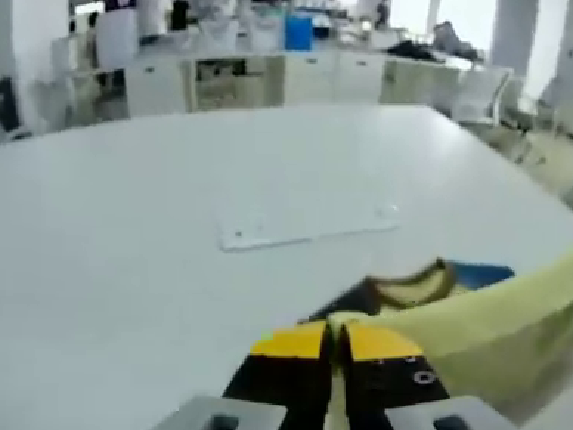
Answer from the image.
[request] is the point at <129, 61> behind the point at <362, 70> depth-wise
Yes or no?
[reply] no
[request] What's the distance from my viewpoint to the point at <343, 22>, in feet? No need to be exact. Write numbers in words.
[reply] fifteen feet
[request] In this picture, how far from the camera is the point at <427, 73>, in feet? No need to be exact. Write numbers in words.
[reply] eight feet
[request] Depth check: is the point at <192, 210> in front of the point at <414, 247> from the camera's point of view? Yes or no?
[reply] no
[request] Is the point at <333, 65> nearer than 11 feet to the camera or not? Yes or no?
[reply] yes
